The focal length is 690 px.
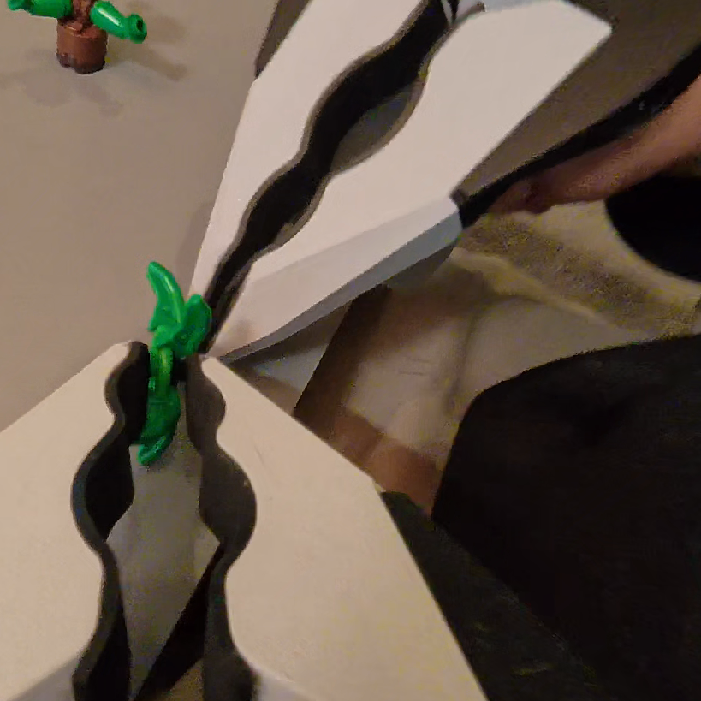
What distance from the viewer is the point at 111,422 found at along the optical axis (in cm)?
10.0

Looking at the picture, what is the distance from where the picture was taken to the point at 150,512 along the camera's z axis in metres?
0.149

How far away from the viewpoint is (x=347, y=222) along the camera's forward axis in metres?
0.153

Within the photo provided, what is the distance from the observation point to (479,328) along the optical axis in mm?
254
